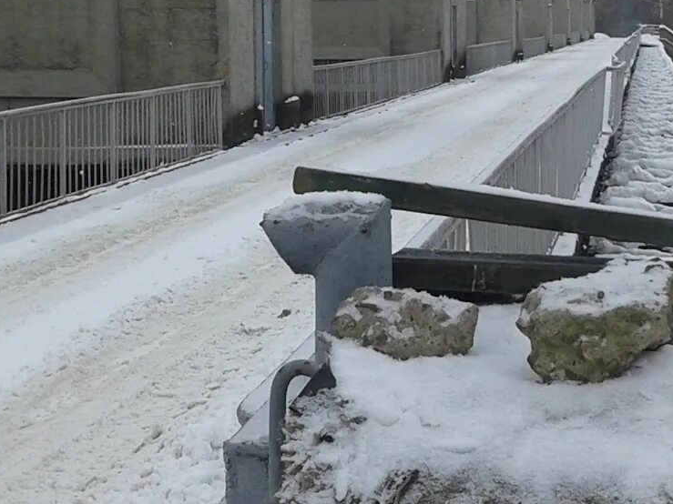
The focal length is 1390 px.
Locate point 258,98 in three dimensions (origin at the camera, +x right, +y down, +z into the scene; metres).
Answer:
(-1.26, -2.49, 22.46)

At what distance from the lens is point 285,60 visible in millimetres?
23799

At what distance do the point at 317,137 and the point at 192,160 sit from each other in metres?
3.47

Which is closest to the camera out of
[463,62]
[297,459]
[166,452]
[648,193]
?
[297,459]

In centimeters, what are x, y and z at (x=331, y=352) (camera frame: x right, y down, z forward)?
(-1, 20, 283)

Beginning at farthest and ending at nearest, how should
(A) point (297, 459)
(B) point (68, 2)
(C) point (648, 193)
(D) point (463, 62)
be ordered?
(D) point (463, 62) → (B) point (68, 2) → (C) point (648, 193) → (A) point (297, 459)

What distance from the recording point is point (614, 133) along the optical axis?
1666cm

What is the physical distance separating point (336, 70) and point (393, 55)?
10557 millimetres

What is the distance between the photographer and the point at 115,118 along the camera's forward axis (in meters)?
16.4

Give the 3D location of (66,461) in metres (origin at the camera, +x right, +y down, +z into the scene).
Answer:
(-1.22, 0.95, 6.47)

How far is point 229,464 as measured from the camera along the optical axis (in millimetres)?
2715

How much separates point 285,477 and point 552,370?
0.56 m

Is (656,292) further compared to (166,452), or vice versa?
(166,452)

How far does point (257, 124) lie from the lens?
22346 mm

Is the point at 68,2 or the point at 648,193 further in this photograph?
the point at 68,2

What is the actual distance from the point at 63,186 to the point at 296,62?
33.4ft

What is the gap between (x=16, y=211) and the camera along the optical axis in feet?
44.8

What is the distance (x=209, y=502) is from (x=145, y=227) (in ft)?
23.5

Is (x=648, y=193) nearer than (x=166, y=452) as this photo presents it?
No

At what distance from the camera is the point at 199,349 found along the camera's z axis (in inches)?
334

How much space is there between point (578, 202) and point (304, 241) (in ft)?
1.97

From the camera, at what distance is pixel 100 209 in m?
13.9

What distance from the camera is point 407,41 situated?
3789cm
